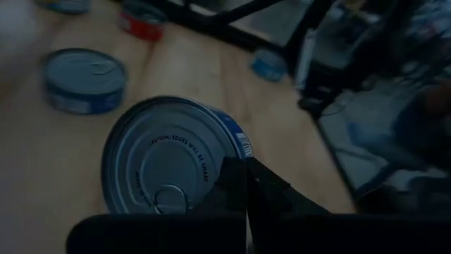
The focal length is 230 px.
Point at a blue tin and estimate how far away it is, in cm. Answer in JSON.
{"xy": [268, 65], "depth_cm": 48.6}
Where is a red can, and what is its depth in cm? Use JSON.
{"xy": [143, 20], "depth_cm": 39.0}
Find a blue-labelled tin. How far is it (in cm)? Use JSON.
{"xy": [85, 75], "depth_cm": 25.3}
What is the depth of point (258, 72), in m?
0.50
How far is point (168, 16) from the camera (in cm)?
50.5
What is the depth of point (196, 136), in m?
0.11
